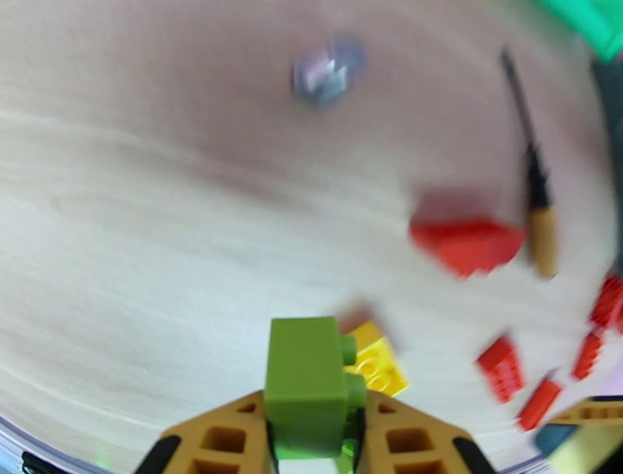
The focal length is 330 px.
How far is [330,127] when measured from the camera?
0.490 ft

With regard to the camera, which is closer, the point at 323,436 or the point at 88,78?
the point at 323,436

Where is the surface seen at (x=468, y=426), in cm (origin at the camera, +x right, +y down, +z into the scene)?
(15.3, 18.0, 25.6)

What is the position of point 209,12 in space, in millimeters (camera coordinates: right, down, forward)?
(-50, -110, 119)

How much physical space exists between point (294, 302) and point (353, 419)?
0.318 feet

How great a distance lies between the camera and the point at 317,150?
152mm

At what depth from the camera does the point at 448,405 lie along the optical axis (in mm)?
234

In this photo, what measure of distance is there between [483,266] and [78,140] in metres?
0.218

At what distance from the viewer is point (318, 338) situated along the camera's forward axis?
0.287ft

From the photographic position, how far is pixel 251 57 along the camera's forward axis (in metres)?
0.131

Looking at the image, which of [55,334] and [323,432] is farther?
[55,334]

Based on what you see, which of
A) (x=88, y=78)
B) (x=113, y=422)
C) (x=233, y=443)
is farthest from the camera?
(x=113, y=422)

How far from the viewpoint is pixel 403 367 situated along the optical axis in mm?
205

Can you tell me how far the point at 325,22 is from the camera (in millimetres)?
132

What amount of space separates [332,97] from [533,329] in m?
0.255

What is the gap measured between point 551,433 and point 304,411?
13.3cm

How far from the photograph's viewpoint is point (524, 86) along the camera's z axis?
0.538 feet
